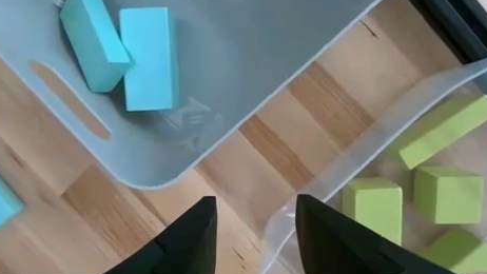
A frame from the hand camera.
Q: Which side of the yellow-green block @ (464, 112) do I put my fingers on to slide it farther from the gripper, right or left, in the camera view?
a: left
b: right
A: a
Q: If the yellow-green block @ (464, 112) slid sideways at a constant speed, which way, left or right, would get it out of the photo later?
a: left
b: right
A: a
